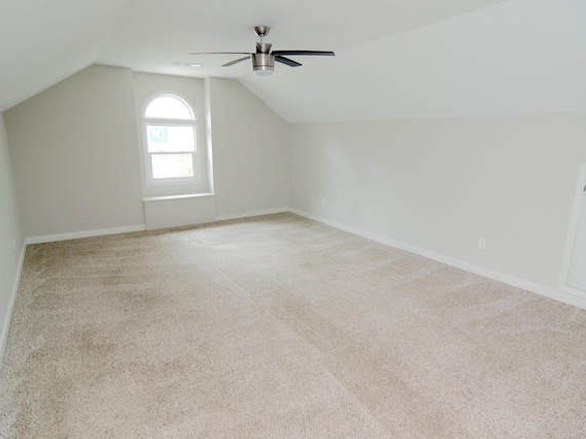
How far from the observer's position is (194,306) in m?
3.12

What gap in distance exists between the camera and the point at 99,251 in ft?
14.7

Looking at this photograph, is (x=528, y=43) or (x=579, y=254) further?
(x=579, y=254)

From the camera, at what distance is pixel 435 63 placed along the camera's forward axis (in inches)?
126

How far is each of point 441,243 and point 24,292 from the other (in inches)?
175

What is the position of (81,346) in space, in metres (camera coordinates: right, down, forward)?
(-1.53, 0.92, 2.53)

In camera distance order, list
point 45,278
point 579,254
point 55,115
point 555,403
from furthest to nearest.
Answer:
point 55,115, point 45,278, point 579,254, point 555,403

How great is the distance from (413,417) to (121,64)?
5.21 meters

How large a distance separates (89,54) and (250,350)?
11.0 feet

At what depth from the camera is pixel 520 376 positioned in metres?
2.21

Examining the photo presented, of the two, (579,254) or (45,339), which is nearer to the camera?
(45,339)

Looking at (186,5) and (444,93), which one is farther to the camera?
(444,93)

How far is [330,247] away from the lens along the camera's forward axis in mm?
4770

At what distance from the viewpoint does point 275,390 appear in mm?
2093

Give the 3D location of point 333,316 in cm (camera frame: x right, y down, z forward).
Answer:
(34, 82, 294)

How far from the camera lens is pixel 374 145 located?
16.0ft

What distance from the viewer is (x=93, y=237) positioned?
5.08 meters

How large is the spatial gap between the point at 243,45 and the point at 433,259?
3300 millimetres

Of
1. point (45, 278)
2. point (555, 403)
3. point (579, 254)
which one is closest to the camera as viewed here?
point (555, 403)

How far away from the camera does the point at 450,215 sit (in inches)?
159

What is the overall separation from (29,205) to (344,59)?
14.6 feet

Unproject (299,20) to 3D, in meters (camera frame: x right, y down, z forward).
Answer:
(0.05, -1.63, 2.84)

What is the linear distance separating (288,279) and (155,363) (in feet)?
5.42
